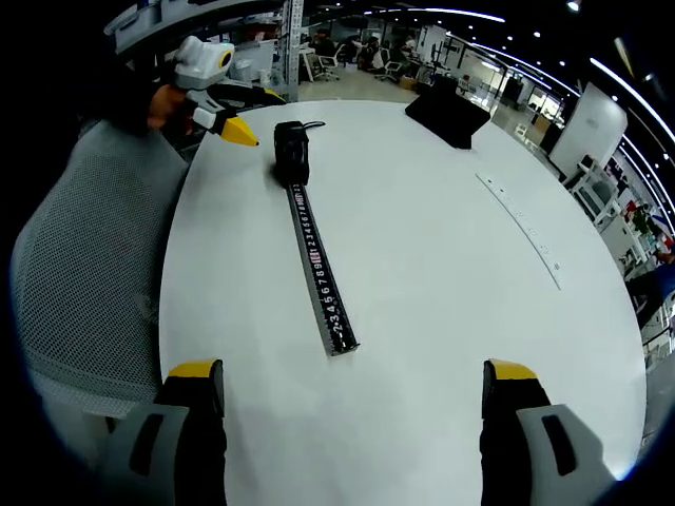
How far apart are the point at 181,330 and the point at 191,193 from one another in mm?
234

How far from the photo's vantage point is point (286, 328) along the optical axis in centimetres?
20.2

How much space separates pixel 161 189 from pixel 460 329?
48.4cm

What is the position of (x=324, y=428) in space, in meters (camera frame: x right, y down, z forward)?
(-0.019, 0.148, 0.153)

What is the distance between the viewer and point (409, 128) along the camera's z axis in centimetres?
49.4

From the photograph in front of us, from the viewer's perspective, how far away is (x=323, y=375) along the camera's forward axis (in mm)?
181

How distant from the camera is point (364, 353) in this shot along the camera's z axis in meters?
0.20

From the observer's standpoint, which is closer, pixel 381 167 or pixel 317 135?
pixel 381 167

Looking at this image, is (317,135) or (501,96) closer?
(317,135)

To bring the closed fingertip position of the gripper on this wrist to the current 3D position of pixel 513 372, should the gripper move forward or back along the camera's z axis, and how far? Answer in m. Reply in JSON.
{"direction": "back", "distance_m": 0.055}

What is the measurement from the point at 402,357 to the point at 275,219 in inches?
8.66

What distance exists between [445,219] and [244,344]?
1.008 ft

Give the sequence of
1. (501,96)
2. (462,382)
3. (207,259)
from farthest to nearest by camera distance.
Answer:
(501,96) > (207,259) > (462,382)

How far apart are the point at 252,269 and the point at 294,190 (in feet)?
0.42

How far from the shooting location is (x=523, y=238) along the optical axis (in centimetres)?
31.4

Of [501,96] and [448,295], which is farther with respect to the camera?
[501,96]

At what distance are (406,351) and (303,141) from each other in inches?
11.18

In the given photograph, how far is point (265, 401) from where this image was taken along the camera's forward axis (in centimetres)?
16.1

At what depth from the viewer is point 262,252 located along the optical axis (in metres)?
0.25

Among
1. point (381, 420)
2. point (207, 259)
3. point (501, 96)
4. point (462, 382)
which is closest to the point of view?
point (381, 420)

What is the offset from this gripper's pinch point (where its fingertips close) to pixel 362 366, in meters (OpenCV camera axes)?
(0.011, 0.037, 0.063)

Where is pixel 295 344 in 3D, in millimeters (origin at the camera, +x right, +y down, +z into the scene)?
(-47, 80, 195)

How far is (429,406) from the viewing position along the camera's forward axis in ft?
0.55

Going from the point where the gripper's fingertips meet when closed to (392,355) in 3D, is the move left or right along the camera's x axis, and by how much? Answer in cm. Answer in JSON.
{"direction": "right", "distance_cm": 4.0}

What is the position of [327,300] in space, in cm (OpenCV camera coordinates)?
(-1.8, 4.0, 20.9)

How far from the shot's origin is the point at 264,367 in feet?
0.58

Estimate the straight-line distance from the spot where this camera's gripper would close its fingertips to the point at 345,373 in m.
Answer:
0.07
